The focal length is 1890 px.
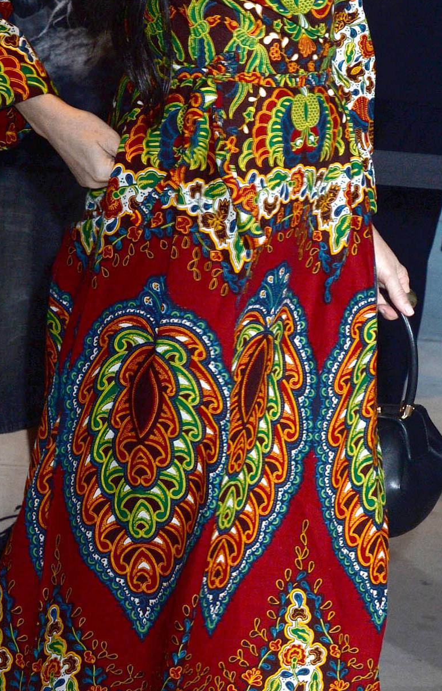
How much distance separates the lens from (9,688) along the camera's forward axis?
233cm

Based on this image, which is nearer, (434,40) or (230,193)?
(230,193)

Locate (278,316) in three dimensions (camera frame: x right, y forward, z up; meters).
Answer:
(0.07, 2.27, 0.03)

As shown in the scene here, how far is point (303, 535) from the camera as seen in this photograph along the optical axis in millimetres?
2285

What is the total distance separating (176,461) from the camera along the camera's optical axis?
2243 mm

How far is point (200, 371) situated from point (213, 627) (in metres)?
0.30

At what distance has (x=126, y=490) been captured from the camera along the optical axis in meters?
2.26

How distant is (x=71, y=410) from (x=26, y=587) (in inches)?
8.8

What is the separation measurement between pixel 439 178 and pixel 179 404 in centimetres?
224

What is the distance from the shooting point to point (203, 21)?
2.22 m

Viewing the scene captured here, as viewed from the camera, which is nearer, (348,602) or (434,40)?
(348,602)

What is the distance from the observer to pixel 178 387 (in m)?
2.24

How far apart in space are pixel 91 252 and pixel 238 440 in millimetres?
294

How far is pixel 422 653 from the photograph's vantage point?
150 inches

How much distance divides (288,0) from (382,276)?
15.9 inches

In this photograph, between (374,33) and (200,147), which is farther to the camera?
(374,33)

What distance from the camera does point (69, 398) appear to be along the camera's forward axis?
7.59 ft

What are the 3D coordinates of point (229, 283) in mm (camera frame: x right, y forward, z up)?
(10, 2241, 74)

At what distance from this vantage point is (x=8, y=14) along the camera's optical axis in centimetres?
231

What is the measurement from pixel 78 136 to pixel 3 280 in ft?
2.37

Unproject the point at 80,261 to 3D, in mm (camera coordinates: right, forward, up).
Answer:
(-173, 2327, 103)
